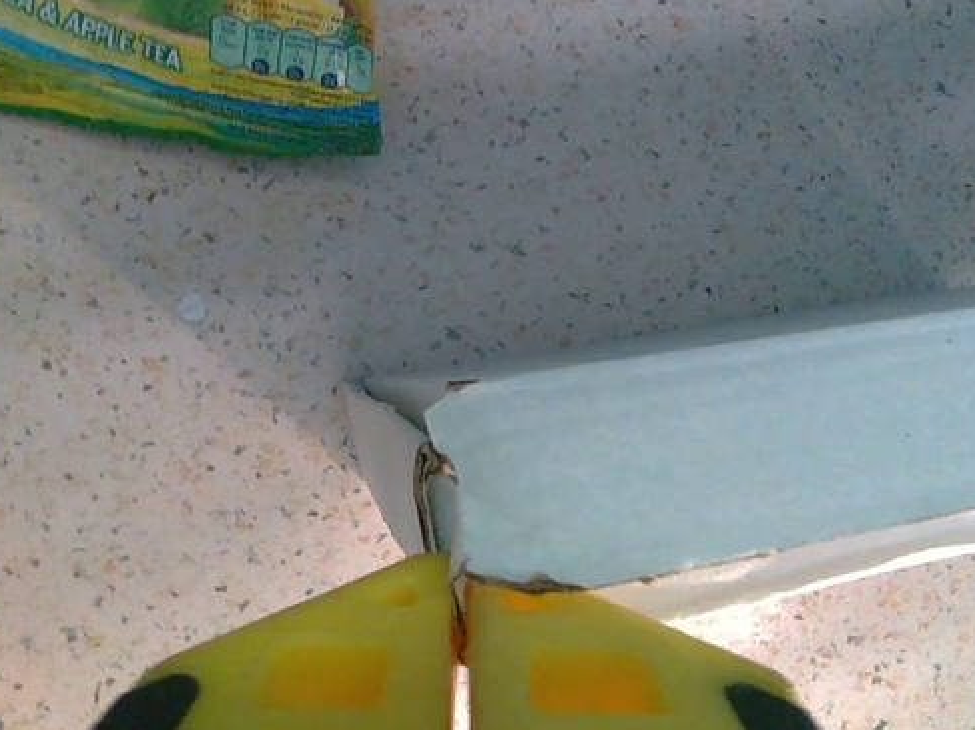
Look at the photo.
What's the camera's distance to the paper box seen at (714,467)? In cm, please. 9.7cm.
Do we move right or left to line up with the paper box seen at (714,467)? Right.
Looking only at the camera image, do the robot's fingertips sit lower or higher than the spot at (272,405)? Lower.
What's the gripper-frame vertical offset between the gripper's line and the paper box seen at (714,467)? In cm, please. Up 1.2cm.
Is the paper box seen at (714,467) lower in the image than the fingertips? No.
